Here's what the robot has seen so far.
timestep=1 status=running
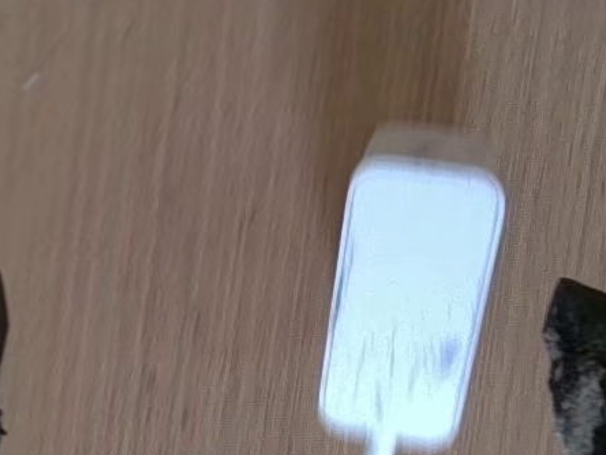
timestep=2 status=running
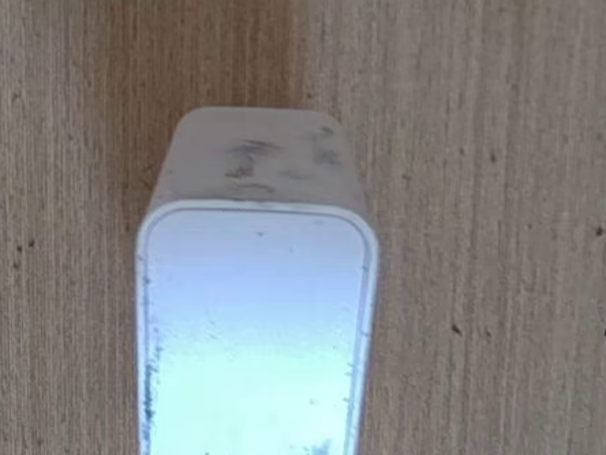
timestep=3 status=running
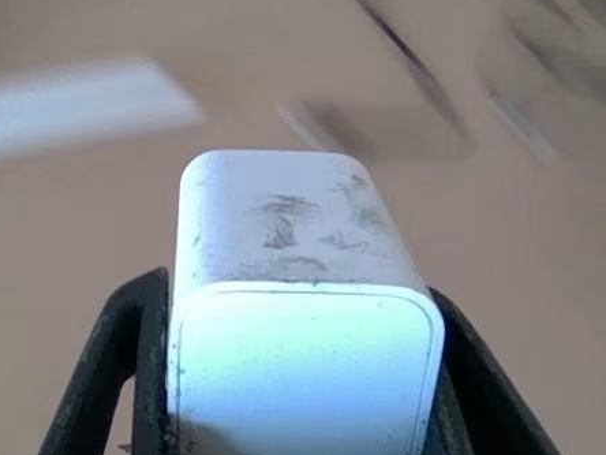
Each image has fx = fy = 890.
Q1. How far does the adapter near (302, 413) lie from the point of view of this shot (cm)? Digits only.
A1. 9.8

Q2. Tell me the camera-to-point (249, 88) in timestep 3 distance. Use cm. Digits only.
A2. 49.8

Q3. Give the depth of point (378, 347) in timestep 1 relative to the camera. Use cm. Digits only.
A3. 18.0

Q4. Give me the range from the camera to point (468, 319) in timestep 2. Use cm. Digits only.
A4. 17.1

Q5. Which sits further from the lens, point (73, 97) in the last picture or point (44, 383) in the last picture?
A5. point (73, 97) in the last picture

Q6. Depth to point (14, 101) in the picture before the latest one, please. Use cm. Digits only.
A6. 16.7

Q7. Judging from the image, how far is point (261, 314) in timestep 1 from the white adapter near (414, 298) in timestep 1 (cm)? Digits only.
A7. 6.4

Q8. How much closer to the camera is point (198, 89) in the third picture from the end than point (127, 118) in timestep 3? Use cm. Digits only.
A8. 20.7

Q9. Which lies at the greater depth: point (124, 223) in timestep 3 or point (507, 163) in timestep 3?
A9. point (507, 163) in timestep 3

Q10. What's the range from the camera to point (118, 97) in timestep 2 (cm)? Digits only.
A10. 16.8

